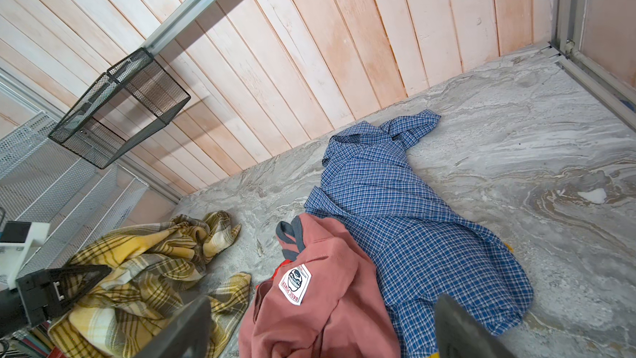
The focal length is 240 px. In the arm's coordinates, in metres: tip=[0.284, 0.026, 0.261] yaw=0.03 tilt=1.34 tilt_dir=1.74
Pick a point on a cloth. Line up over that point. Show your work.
Cloth: at (325, 343)
Going straight down, the gripper lands: below the image
Offset right in the image ≈ -0.104 m
Offset up in the image ≈ 0.041 m
Image right, in the arm's axes = (cos(yaw), sin(yaw)) = (cos(0.03), sin(0.03)) = (1.000, 0.030)
Image up, in the arm's axes = (-sin(yaw), cos(yaw)) = (-0.030, 1.000)
Move = offset right × image right + offset up × image up = -0.104 × (1.000, 0.030) + 0.041 × (-0.030, 1.000) = (-0.105, 0.038) m
Goal = tip + move = (0.284, 0.026) + (-0.105, 0.038) = (0.179, 0.064) m
Length of the move = √((-0.105)² + 0.038²) = 0.112 m
Lined up already (within 0.02 m)? 0.112 ≥ 0.02, so no
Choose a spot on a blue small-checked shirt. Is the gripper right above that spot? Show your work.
Blue small-checked shirt: at (433, 253)
Going straight down, the gripper lands: below the image
Offset right in the image ≈ 0.033 m
Offset up in the image ≈ 0.104 m
Image right, in the arm's axes = (cos(yaw), sin(yaw)) = (cos(0.03), sin(0.03)) = (1.000, 0.030)
Image up, in the arm's axes = (-sin(yaw), cos(yaw)) = (-0.030, 1.000)
Move = offset right × image right + offset up × image up = 0.033 × (1.000, 0.030) + 0.104 × (-0.030, 1.000) = (0.030, 0.105) m
Goal = tip + move = (0.284, 0.026) + (0.030, 0.105) = (0.314, 0.131) m
Length of the move = √(0.030² + 0.105²) = 0.109 m
Lined up (within 0.02 m)? 0.109 ≥ 0.02, so no
